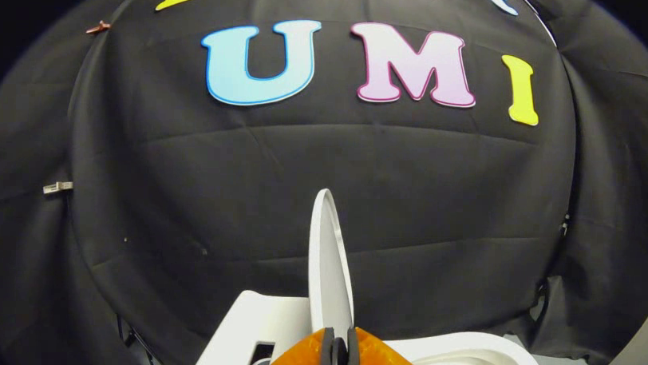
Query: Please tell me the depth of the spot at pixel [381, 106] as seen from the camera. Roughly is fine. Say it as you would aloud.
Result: sixty-eight centimetres
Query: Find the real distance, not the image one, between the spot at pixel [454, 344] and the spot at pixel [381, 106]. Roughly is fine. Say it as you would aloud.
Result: seventy-two centimetres
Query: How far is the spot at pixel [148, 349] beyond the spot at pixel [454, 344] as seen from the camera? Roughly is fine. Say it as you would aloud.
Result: twenty-one centimetres
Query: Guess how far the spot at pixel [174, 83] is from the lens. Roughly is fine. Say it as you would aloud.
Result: sixty centimetres
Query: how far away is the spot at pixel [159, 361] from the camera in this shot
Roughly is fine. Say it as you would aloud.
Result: sixty-six centimetres
